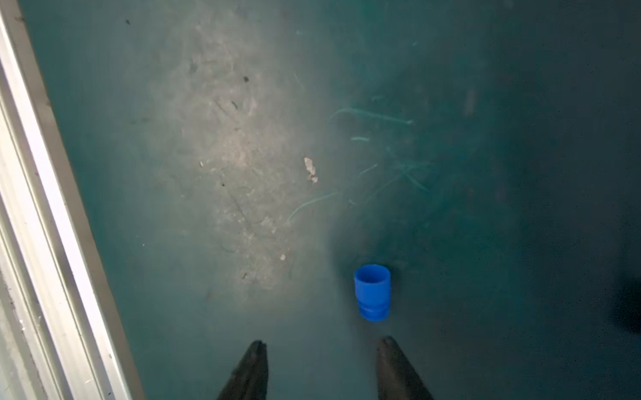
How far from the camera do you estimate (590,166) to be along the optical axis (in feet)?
0.38

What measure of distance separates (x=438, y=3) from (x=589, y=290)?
125 millimetres

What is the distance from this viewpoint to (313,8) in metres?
0.12

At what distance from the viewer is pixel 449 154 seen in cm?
12.1

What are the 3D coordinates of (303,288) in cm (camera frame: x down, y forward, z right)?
(4.0, 14.0, -0.9)

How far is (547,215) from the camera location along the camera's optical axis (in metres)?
0.12

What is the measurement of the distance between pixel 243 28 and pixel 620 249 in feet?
0.58

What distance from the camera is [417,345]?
0.14 meters

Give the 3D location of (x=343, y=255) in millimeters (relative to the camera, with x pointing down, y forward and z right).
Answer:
(24, 135, 10)

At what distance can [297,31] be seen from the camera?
0.400 feet

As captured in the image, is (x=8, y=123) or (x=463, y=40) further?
(x=8, y=123)

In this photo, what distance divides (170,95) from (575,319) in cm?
20.2

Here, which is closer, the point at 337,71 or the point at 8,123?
the point at 337,71

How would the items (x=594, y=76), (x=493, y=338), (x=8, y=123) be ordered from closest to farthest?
(x=594, y=76)
(x=493, y=338)
(x=8, y=123)

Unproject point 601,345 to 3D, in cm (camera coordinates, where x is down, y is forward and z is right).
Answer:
(5.7, 12.5, 11.8)

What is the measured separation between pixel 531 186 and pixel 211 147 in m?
0.14

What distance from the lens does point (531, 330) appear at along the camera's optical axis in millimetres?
128

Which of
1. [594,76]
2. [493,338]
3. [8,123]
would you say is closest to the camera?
[594,76]

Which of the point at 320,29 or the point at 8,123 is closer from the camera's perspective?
the point at 320,29

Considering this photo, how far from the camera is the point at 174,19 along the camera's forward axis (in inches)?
5.08

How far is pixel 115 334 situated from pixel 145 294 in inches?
1.35

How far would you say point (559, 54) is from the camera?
0.11 metres

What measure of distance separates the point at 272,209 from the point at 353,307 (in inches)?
2.28
